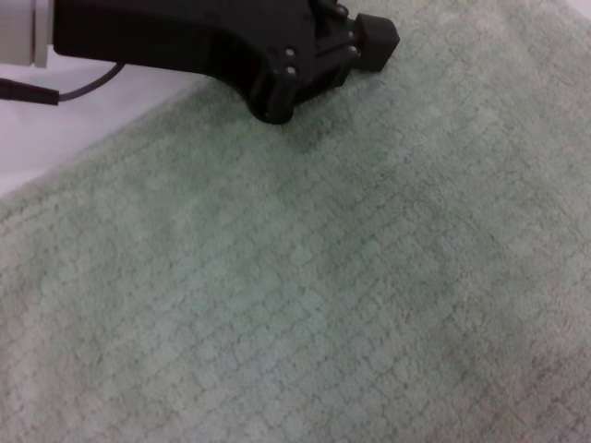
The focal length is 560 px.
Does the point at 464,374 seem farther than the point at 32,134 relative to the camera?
No

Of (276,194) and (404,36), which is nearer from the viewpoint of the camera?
(276,194)

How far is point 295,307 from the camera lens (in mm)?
224

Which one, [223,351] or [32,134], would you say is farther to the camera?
[32,134]

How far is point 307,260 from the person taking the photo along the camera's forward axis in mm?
231

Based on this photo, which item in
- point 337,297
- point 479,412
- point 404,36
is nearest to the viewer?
point 479,412

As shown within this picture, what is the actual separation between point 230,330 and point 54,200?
10.0 cm

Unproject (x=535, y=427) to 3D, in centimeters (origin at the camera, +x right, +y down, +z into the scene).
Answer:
(8.3, 7.3, 20.1)

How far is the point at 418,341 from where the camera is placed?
0.21 m

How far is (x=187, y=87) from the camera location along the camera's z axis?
0.896 ft

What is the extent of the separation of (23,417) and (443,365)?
0.523ft

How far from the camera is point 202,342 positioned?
0.724 feet

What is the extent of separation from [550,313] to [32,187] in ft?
0.73

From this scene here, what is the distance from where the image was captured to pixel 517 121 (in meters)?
0.25

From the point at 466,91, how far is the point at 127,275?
0.564 feet

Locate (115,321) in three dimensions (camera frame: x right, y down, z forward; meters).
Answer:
(-0.075, 0.040, 0.227)

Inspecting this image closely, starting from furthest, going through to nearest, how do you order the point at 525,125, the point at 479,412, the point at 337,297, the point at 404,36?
the point at 404,36 → the point at 525,125 → the point at 337,297 → the point at 479,412

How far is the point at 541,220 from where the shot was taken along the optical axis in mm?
232

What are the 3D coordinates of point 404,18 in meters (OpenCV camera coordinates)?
(0.051, -0.101, 0.280)

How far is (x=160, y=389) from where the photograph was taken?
0.21 meters

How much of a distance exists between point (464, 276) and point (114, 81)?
0.630ft

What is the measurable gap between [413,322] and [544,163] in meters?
0.09

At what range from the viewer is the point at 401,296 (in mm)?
221
